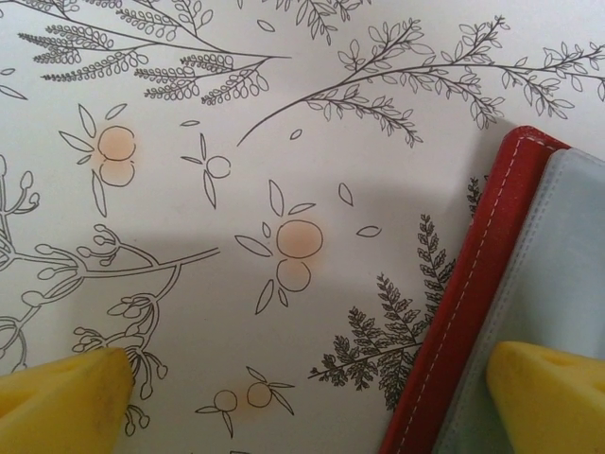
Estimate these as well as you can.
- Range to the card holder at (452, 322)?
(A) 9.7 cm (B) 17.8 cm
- (A) 9.7 cm
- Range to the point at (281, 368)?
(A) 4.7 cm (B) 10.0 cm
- (B) 10.0 cm
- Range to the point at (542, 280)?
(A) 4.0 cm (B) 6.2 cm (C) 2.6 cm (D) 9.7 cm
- (D) 9.7 cm
